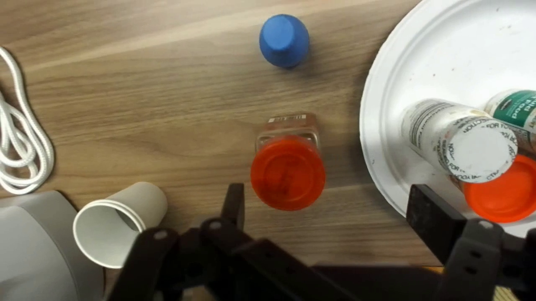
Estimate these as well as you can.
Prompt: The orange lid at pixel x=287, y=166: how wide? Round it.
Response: Maybe 4 centimeters.

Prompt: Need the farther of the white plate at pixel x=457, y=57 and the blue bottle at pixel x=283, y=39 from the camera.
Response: The white plate lies farther out.

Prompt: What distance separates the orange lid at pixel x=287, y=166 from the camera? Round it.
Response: Roughly 17 centimeters.

